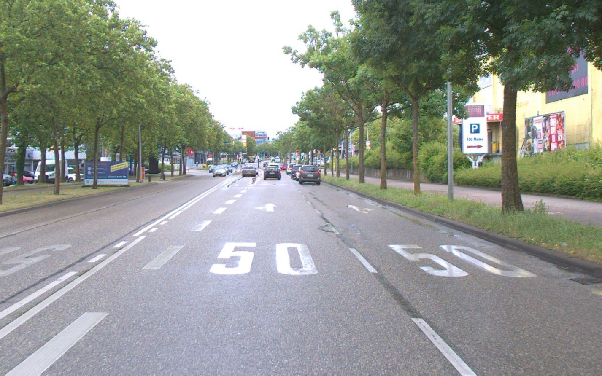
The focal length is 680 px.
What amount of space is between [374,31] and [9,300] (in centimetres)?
1204

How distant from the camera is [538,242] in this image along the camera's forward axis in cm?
1302

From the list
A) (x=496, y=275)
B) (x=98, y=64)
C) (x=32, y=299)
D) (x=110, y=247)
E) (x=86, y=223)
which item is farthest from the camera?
(x=98, y=64)

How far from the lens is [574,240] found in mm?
11935

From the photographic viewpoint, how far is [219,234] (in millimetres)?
14965

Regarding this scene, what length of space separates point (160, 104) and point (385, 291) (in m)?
45.0

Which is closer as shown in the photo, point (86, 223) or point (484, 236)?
point (484, 236)

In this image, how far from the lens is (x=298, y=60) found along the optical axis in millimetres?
43896

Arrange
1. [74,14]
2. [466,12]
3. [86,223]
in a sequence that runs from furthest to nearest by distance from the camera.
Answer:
[74,14]
[86,223]
[466,12]

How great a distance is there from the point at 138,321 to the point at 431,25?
34.5 ft

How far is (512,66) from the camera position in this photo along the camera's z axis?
14.2 meters

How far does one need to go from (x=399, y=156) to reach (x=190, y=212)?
132 feet

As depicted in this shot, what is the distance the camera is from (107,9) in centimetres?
3036

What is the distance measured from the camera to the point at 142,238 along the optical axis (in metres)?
14.1

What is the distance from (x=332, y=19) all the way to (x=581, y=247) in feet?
115

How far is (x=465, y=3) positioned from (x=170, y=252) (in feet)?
28.2

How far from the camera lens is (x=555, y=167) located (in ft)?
93.6

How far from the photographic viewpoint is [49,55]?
2636 centimetres

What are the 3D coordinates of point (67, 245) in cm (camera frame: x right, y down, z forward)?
(-455, 107, 1321)

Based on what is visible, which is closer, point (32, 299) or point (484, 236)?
point (32, 299)

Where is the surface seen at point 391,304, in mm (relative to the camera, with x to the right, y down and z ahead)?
(999, 1225, 7582)

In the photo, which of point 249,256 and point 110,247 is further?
point 110,247

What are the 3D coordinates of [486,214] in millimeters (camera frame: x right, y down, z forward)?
(4605, 630, 17068)
